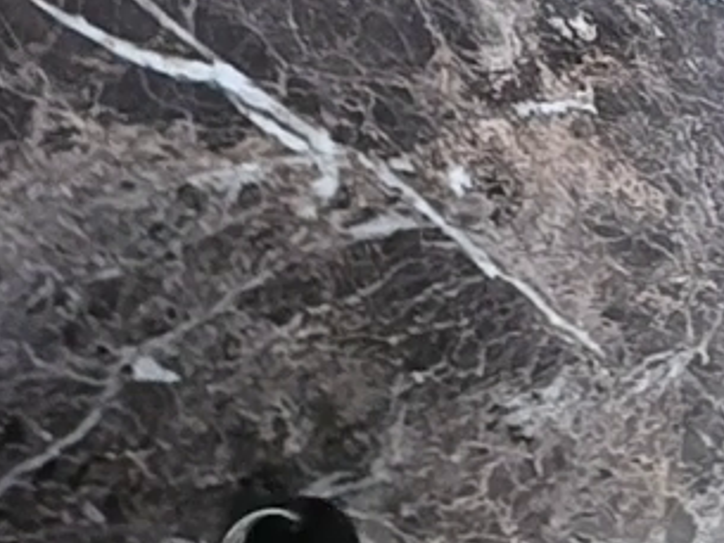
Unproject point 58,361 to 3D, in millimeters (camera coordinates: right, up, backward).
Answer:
(-54, -16, -136)

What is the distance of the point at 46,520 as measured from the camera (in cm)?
12.5

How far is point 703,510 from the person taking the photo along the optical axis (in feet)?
0.738

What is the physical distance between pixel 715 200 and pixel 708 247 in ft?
0.087

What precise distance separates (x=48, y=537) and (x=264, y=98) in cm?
10.8

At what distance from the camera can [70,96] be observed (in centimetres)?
15.7

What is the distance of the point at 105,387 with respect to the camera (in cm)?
14.0

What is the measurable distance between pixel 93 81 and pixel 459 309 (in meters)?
0.098

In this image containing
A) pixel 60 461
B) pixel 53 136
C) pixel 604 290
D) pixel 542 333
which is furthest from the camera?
pixel 604 290

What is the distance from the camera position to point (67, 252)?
14.5 centimetres

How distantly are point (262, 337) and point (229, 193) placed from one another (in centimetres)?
3.2

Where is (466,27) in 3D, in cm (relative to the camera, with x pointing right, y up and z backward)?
(3.2, 7.4, -23.8)

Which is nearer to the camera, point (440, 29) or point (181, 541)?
point (181, 541)

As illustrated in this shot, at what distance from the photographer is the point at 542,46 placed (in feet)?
0.847

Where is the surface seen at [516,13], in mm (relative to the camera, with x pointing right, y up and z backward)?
(51, 85, -257)

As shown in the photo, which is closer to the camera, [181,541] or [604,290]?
[181,541]

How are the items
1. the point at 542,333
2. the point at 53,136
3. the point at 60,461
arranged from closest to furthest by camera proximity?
the point at 60,461 → the point at 53,136 → the point at 542,333

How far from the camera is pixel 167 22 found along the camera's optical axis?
17.7 cm

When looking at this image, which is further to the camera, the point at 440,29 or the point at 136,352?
the point at 440,29

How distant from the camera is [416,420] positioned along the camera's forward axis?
17.6 centimetres

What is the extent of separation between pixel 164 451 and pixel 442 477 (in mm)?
64

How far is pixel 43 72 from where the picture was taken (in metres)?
0.155
